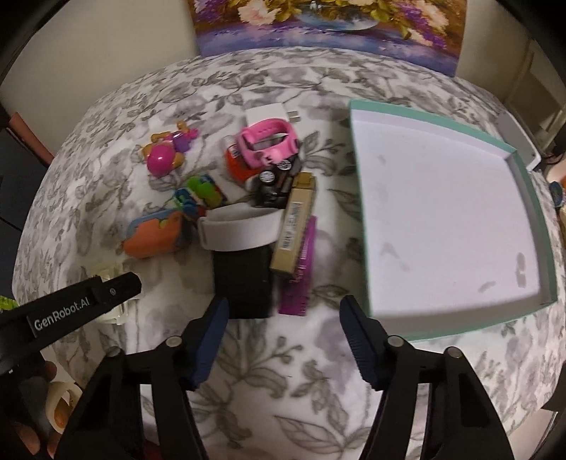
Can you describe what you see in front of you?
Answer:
You are looking down at a round table covered with a grey and white leaf-patterned cloth. A cluster of small colourful objects sits near the middle, with an empty bin to the right. Your black gripper fingers are at the bottom of the view, and part of a colourful floral picture shows at the top.
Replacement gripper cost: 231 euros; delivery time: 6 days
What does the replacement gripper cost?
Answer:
The replacement gripper costs 231 euros.
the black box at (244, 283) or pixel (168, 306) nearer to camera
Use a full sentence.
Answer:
In the depth comparison of the black box at (244, 283) and pixel (168, 306), the closer one is the black box at (244, 283).
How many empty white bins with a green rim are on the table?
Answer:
There is one empty white bin with a green rim.
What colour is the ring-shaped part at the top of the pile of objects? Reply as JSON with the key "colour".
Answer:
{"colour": "pink"}
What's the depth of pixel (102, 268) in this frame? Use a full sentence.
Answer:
Measured from the camera, pixel (102, 268) is 13.9 cm away.
